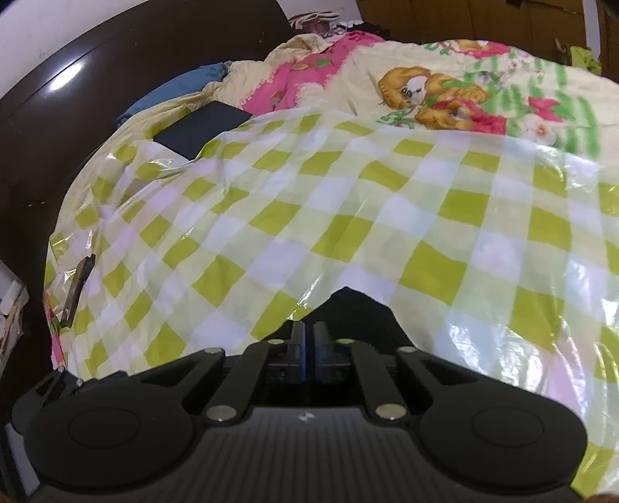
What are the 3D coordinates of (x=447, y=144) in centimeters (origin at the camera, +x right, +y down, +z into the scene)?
(22.0, -17.9, 37.9)

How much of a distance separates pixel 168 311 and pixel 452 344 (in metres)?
0.321

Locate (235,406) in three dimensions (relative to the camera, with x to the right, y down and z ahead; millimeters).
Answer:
(-16, 34, 59)

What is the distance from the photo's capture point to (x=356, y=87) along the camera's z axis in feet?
2.069

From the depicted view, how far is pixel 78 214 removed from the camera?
561mm

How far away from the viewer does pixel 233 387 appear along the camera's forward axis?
67 mm

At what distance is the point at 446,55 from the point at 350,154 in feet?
1.978

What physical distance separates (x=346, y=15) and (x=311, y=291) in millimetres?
2134

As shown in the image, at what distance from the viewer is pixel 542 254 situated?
21.4 centimetres

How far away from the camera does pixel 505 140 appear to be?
1.068 feet

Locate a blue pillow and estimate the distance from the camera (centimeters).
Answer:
(170, 93), 66.5 centimeters

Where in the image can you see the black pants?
[356, 310]

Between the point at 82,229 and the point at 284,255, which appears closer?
the point at 284,255

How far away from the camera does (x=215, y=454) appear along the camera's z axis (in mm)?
43

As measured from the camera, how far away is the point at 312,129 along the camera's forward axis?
0.483 meters

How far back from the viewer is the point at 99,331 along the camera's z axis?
0.368 metres

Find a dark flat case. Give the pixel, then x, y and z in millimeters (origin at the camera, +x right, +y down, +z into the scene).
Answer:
(201, 128), at (-265, -340, 653)

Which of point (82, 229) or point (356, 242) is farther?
point (82, 229)

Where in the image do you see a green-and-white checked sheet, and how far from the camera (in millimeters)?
[387, 217], 295 millimeters

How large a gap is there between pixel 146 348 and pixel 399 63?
0.798 meters

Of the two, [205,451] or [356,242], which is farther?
[356,242]

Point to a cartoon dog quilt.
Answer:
(445, 97)
